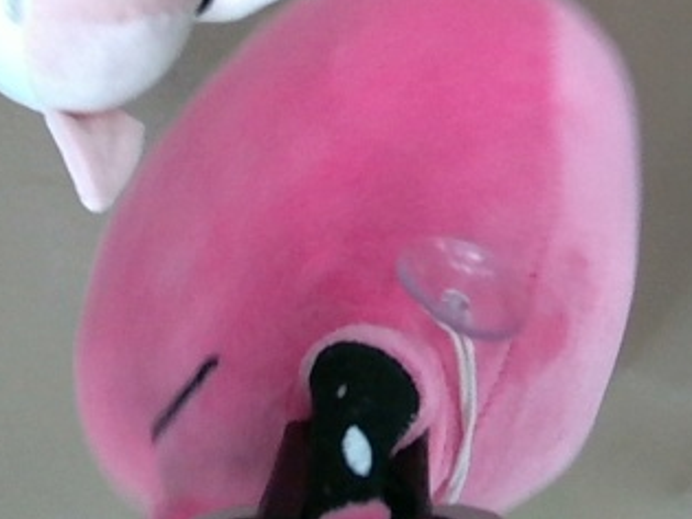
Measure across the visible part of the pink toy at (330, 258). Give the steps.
Real size ≈ 13.2 cm
Endpoints: (182, 117), (556, 473)
Apparent size = √((556 - 182)² + (473 - 117)²) = 516 px
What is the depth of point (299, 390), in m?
0.17
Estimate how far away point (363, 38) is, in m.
0.21
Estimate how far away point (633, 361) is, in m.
0.60
